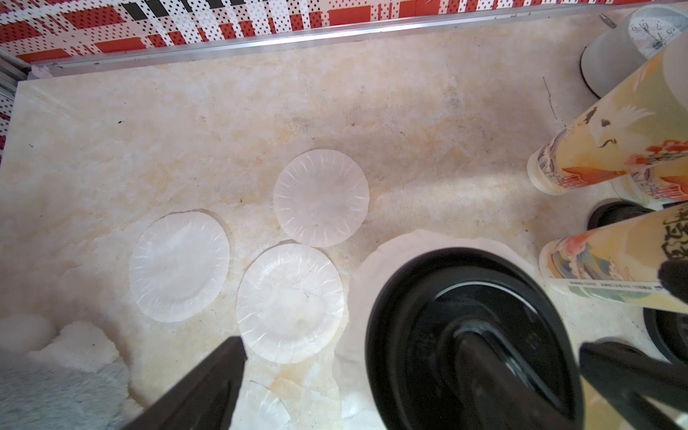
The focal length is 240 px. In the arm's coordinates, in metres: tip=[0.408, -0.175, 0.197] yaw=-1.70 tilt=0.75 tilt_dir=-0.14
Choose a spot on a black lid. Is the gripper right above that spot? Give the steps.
Black lid: at (416, 330)
Spot straight below the gripper: (347, 342)
Error right in the picture: about 0.027 m
Error up in the picture: about 0.007 m
Picture right, in the arm's axes = (cos(yaw), sin(yaw)) = (cos(-1.70), sin(-1.70)) = (-0.129, -0.992)
Picture up, in the arm's axes = (-sin(yaw), cos(yaw)) = (0.992, -0.129)
Move = error right * picture right + error up * picture up = 0.027 * (-0.129, -0.992) + 0.007 * (0.992, -0.129) = (0.003, -0.028) m
Target = tip + move = (0.408, -0.175) + (0.003, -0.028) = (0.411, -0.203) m
Distance to move = sqrt(0.003^2 + (-0.028)^2) = 0.028 m
Lined up (within 0.02 m)? 0.028 >= 0.02, so no
